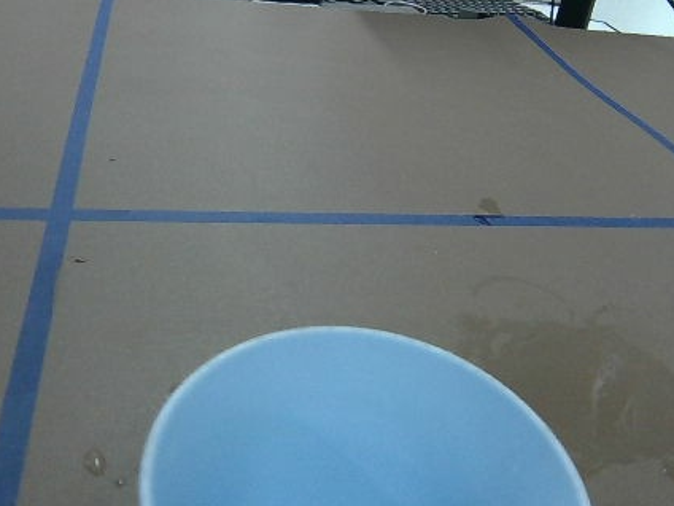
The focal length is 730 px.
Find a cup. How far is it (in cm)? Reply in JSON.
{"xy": [348, 468], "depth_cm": 17.8}
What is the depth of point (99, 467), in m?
0.224
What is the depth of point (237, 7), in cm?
67.7
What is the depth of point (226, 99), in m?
0.485
